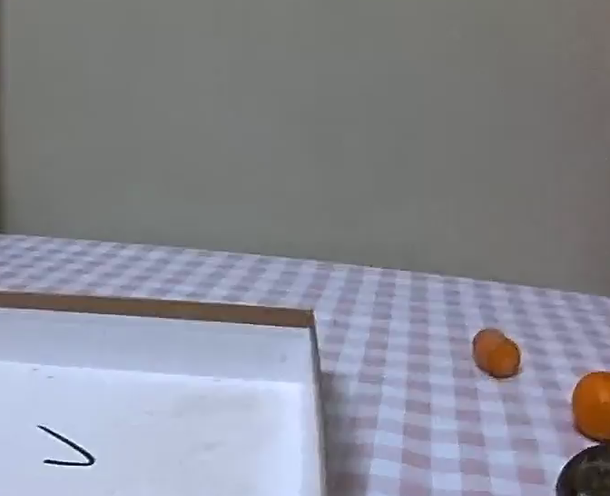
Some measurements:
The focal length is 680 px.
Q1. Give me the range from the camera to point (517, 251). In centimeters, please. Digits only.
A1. 66.5

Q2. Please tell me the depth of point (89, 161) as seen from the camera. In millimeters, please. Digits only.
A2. 728

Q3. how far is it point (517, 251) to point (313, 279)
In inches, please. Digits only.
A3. 8.6

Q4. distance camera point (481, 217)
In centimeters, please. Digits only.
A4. 66.5

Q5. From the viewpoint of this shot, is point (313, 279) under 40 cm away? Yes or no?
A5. no

